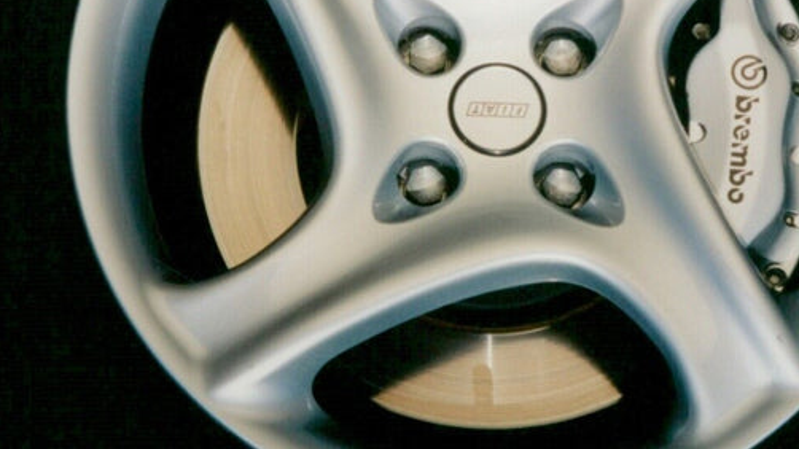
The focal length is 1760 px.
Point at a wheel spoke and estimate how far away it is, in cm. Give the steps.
Position in the image: (331, 293)
Opposite edges: (183, 351), (513, 223)
Apparent size = √((513 - 183)² + (351 - 223)²) = 354 px
True size ≈ 17.5 cm
Distance from the camera = focal length · true size / apparent size = 1760 · 17.5 / 354 = 87.0 cm
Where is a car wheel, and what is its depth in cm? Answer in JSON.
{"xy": [478, 129], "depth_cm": 89.0}
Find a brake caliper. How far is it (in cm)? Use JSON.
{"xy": [756, 120], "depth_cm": 96.2}
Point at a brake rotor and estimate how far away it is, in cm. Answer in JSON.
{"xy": [272, 191], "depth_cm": 95.3}
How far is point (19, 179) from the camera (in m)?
0.860
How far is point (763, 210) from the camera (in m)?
0.960
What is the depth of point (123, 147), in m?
0.887
